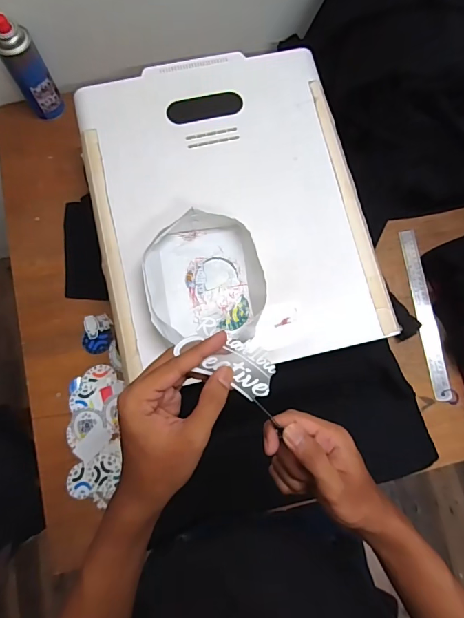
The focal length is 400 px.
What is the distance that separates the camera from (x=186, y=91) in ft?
2.14

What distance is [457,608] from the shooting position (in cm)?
33.9

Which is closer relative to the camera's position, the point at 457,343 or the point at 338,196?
the point at 338,196

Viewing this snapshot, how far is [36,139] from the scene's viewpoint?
2.684 ft

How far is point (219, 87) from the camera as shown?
0.66 meters

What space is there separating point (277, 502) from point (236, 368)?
44.7 centimetres

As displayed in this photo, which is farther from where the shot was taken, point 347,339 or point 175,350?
point 347,339

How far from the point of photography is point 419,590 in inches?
13.57

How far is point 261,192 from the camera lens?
0.62 m

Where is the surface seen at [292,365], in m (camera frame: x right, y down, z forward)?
(0.107, 0.099, 0.700)

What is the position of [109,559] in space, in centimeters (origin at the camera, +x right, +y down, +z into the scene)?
(-9.6, 19.7, 31.5)

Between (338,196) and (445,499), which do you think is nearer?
(338,196)

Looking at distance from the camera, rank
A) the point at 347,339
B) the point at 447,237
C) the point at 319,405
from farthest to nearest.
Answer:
1. the point at 447,237
2. the point at 319,405
3. the point at 347,339

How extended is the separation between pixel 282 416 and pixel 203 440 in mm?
81

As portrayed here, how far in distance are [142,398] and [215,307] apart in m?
0.27

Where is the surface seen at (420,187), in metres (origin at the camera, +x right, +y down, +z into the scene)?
(0.336, -0.217, 0.714)

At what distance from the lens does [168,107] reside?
25.38 inches

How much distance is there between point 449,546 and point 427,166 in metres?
1.33

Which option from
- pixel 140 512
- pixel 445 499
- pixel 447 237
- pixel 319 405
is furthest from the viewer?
pixel 445 499

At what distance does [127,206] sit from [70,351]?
28.7cm

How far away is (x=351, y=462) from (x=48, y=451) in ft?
1.77

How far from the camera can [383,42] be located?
623 millimetres

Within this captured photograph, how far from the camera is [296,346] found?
1.855 feet
